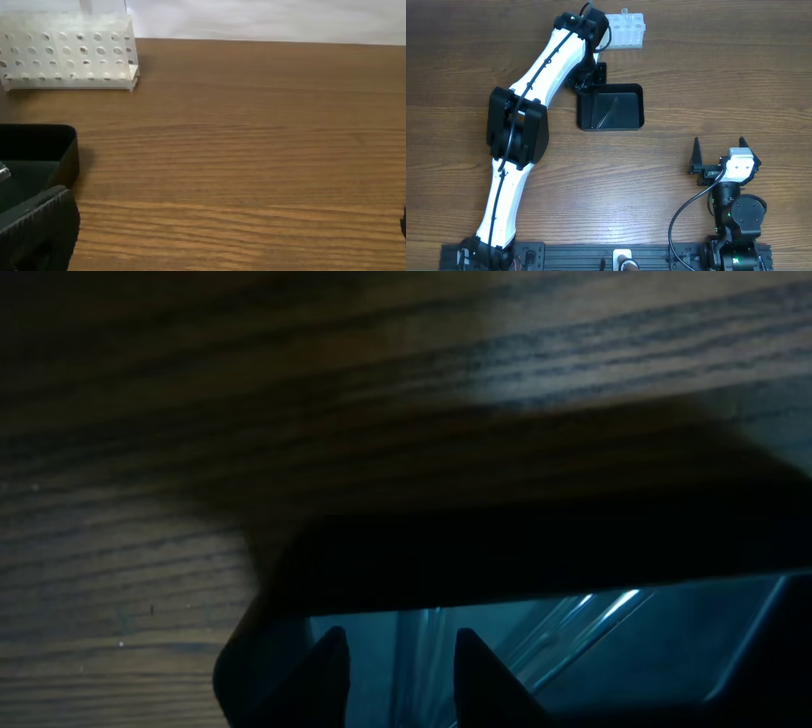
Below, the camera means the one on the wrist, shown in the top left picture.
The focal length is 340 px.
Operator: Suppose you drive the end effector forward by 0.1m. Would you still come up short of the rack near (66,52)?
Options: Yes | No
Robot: Yes
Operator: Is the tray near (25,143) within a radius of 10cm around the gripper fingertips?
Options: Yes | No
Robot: No
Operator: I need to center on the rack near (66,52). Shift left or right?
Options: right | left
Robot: left
